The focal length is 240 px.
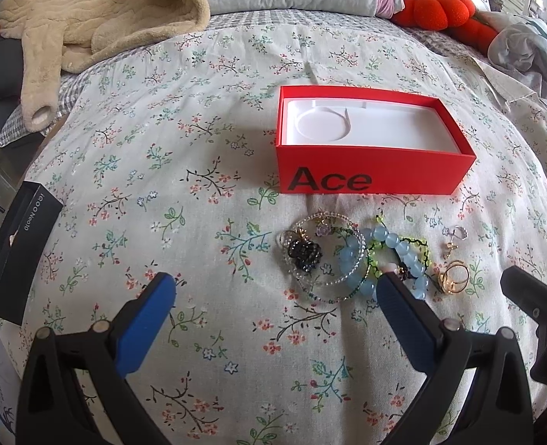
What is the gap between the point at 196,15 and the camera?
14.07 inches

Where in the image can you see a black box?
(16, 250)

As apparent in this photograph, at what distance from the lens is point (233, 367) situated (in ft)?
0.464

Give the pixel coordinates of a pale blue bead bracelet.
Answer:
[391, 244]

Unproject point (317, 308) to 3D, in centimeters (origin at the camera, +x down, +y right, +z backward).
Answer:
(6.3, 3.2, -16.5)

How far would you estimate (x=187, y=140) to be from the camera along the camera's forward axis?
0.838 feet

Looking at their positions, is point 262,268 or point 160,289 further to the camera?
point 262,268

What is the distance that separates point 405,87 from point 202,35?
0.395 meters

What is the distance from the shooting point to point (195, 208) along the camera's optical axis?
20.8 cm

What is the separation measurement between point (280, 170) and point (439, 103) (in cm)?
19.4

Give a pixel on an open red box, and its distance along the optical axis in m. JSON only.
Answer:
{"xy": [366, 182], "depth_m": 0.191}

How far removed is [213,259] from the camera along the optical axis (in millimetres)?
188

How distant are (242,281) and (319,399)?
0.347ft

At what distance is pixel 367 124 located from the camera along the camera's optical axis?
7.96 inches

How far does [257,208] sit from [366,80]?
0.945 ft

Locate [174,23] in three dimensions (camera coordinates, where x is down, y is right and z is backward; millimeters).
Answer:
(-443, -225, -364)

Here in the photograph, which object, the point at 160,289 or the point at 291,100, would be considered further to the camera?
the point at 291,100

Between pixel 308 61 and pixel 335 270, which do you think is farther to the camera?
pixel 308 61

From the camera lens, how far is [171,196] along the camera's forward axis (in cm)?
21.0

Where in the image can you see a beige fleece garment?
(89, 21)

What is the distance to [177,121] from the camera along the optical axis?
27.3cm

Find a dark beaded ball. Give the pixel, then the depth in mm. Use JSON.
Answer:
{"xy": [304, 252], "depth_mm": 178}
